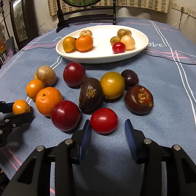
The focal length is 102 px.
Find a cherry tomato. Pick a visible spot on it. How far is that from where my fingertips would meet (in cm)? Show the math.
Where the fingertips would meet: at (109, 124), depth: about 12.9 cm
Cherry tomato: at (104, 120), depth: about 10.4 cm
Forward = object depth - fingertip depth = 10.4 - 12.9 = -2.5 cm
Right of the fingertips: about -0.6 cm
Down from the fingertips: about -1.2 cm
Total distance = sqrt(forward^2 + right^2 + down^2) = sqrt((-2.5)^2 + (-0.6)^2 + (-1.2)^2) = 2.8 cm
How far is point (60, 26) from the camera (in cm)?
47.0
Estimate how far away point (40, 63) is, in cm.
23.8
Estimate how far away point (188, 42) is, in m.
0.307
